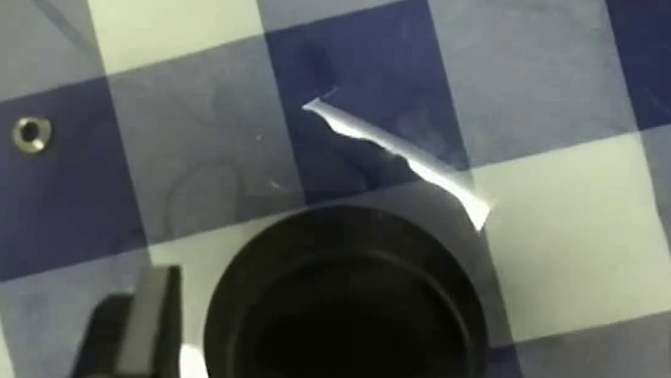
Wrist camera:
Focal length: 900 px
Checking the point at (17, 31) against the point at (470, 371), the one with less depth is the point at (470, 371).
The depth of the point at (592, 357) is 22 centimeters.
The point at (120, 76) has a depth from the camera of 22 centimeters.
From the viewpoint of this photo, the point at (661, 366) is 22 centimeters away.
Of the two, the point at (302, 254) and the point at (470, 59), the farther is the point at (470, 59).
